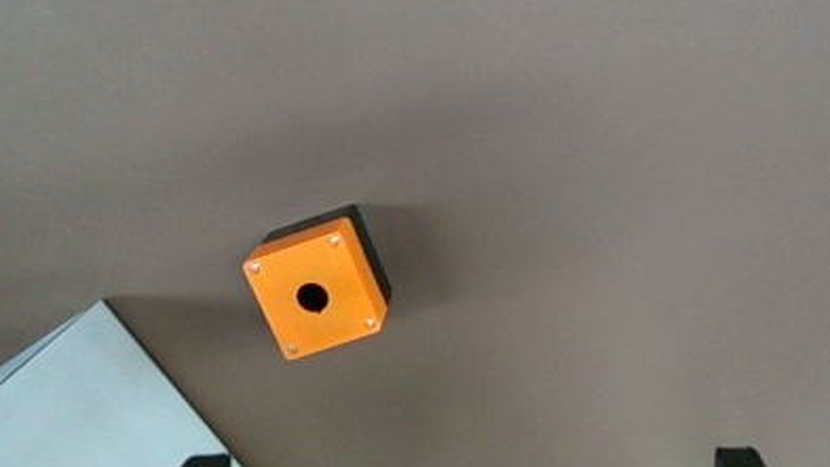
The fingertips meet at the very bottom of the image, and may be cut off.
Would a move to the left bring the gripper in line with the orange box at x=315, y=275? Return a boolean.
true
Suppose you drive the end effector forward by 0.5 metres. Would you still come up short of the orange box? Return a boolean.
false
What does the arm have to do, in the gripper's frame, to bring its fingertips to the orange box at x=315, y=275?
0.128 metres to the left, 0.056 metres down, 0.380 metres forward
